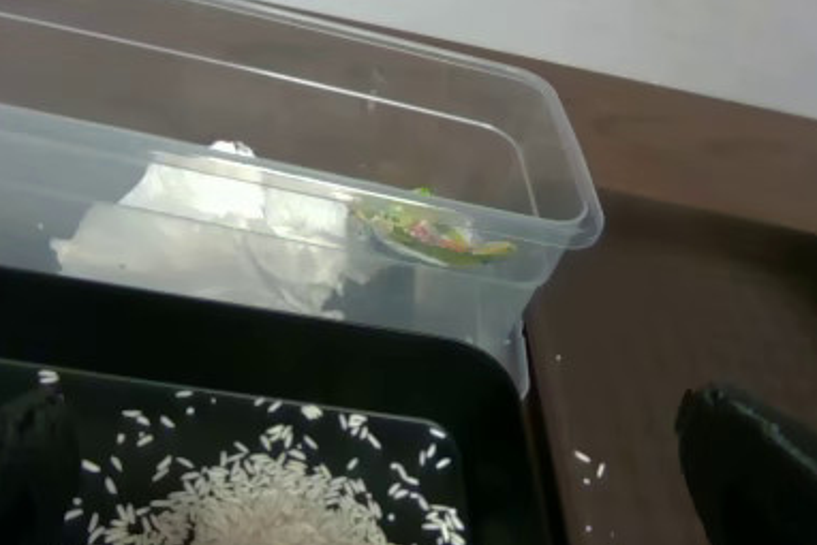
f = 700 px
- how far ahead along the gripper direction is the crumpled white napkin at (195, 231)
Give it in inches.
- approximately 5.8 inches
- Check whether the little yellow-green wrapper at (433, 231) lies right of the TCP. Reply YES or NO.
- YES
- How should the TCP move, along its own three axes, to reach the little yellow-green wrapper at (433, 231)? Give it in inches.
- right 0.8 inches, down 2.1 inches, forward 5.5 inches
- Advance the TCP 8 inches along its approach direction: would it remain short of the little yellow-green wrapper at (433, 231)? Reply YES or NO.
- NO
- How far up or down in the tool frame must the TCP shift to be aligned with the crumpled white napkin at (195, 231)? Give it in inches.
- down 2.3 inches
